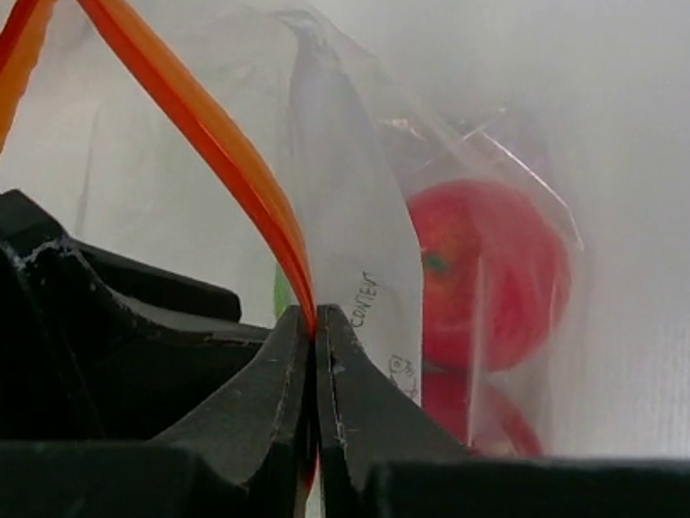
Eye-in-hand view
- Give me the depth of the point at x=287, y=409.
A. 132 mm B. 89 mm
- B. 89 mm
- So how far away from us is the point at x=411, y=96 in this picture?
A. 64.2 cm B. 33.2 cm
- B. 33.2 cm
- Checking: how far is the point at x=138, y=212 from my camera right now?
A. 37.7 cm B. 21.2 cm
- A. 37.7 cm
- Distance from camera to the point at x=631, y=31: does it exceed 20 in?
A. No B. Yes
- A. No
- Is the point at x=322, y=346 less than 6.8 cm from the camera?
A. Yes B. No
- B. No
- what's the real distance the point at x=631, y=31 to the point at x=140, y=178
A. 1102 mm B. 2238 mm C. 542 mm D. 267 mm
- D. 267 mm
